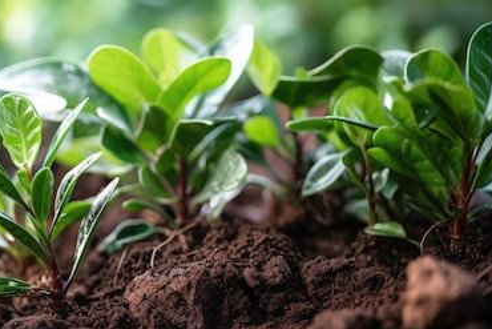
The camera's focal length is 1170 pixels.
Measured across, the plant stem at (370, 187) comes to 3 mm.
Measured across, the young plant at (154, 117) comes to 110 mm.
